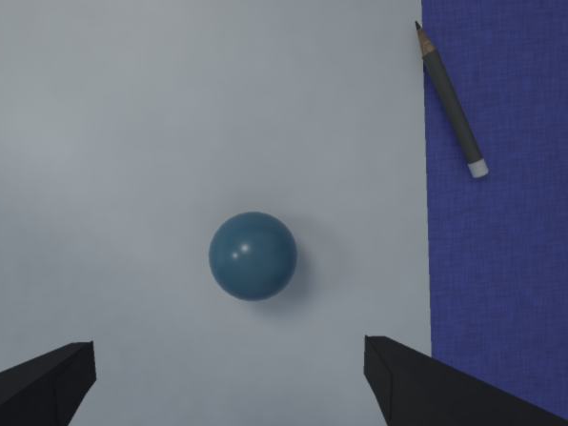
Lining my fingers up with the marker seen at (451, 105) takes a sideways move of 0.16 metres to the right.
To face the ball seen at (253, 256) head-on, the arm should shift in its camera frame up.
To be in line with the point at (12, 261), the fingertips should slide 0.20 metres to the left.
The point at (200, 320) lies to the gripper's left.
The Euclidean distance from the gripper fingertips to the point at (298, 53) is 0.24 metres.
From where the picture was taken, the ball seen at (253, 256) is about 0.26 metres away.
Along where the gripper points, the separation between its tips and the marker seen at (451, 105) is 0.16 metres.
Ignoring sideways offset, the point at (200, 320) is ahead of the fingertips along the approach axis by 0.18 metres.
